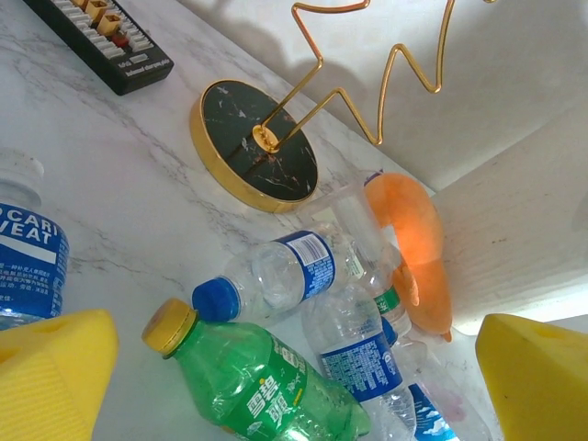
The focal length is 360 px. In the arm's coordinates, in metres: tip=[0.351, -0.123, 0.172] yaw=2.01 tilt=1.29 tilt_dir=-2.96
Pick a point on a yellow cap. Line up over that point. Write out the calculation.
Yellow cap: at (172, 321)
Where the gripper would land: (95, 413)
Gap right in the picture ≈ 0.013 m
Gap up in the picture ≈ 0.041 m
Picture right, in the arm's axes = (cos(yaw), sin(yaw)) = (cos(2.01), sin(2.01)) = (-0.425, 0.905)
Picture up, in the arm's axes = (-sin(yaw), cos(yaw)) = (-0.905, -0.425)
Move = gap right · picture right + gap up · picture up = 0.013 · (-0.425, 0.905) + 0.041 · (-0.905, -0.425) = (-0.043, -0.006) m
Target = tip + move = (0.351, -0.123) + (-0.043, -0.006) = (0.308, -0.129) m
Length of the move = √((-0.043)² + (-0.006)²) = 0.043 m
Lined up already (within 0.02 m)? 0.043 ≥ 0.02, so no
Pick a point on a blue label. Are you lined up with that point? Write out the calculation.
Blue label: at (364, 367)
Where the gripper would land: (95, 413)
Gap right in the picture ≈ 0.168 m
Gap up in the picture ≈ 0.048 m
Picture right, in the arm's axes = (cos(yaw), sin(yaw)) = (cos(2.01), sin(2.01)) = (-0.425, 0.905)
Picture up, in the arm's axes = (-sin(yaw), cos(yaw)) = (-0.905, -0.425)
Move = gap right · picture right + gap up · picture up = 0.168 · (-0.425, 0.905) + 0.048 · (-0.905, -0.425) = (-0.115, 0.132) m
Target = tip + move = (0.351, -0.123) + (-0.115, 0.132) = (0.236, 0.009) m
Length of the move = √((-0.115)² + 0.132²) = 0.175 m
Lined up (within 0.02 m)? 0.175 ≥ 0.02, so no
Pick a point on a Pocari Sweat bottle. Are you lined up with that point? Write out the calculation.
Pocari Sweat bottle: at (278, 273)
Where the gripper would land: (95, 413)
Gap right in the picture ≈ 0.079 m
Gap up in the picture ≈ 0.095 m
Picture right, in the arm's axes = (cos(yaw), sin(yaw)) = (cos(2.01), sin(2.01)) = (-0.425, 0.905)
Picture up, in the arm's axes = (-sin(yaw), cos(yaw)) = (-0.905, -0.425)
Move = gap right · picture right + gap up · picture up = 0.079 · (-0.425, 0.905) + 0.095 · (-0.905, -0.425) = (-0.120, 0.031) m
Target = tip + move = (0.351, -0.123) + (-0.120, 0.031) = (0.231, -0.092) m
Length of the move = √((-0.120)² + 0.031²) = 0.124 m
Lined up (within 0.02 m)? 0.124 ≥ 0.02, so no
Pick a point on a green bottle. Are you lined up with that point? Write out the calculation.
Green bottle: at (252, 386)
Where the gripper would land: (95, 413)
Gap right in the picture ≈ 0.062 m
Gap up in the picture ≈ 0.015 m
Picture right, in the arm's axes = (cos(yaw), sin(yaw)) = (cos(2.01), sin(2.01)) = (-0.425, 0.905)
Picture up, in the arm's axes = (-sin(yaw), cos(yaw)) = (-0.905, -0.425)
Move = gap right · picture right + gap up · picture up = 0.062 · (-0.425, 0.905) + 0.015 · (-0.905, -0.425) = (-0.040, 0.050) m
Target = tip + move = (0.351, -0.123) + (-0.040, 0.050) = (0.311, -0.073) m
Length of the move = √((-0.040)² + 0.050²) = 0.064 m
Lined up (within 0.02 m)? 0.064 ≥ 0.02, so no
